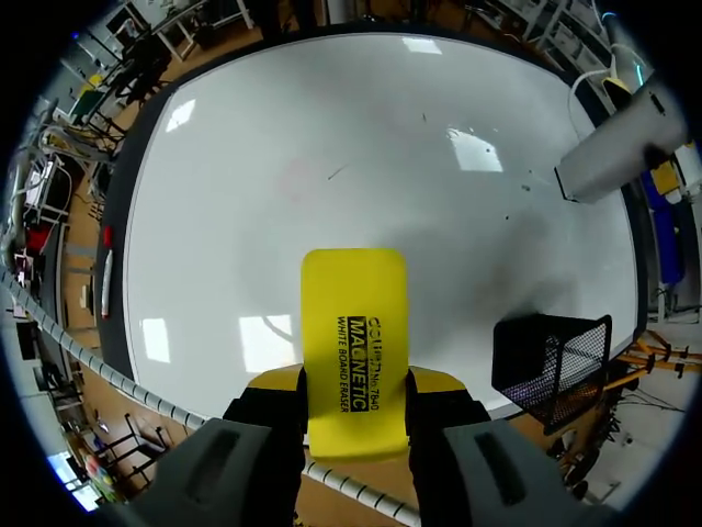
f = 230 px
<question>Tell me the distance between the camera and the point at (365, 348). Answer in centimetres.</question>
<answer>Somewhere near 9.0 cm.</answer>
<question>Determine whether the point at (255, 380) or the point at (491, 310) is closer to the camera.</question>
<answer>The point at (255, 380).</answer>
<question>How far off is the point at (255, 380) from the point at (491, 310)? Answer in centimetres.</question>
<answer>Around 20.7 cm, point to point.</answer>
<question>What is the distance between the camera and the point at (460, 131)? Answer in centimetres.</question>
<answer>Maybe 21.4 cm.</answer>
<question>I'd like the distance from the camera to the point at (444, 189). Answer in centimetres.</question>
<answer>20.8 cm or so.</answer>
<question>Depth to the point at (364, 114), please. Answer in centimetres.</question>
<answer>22.1 cm from the camera.</answer>
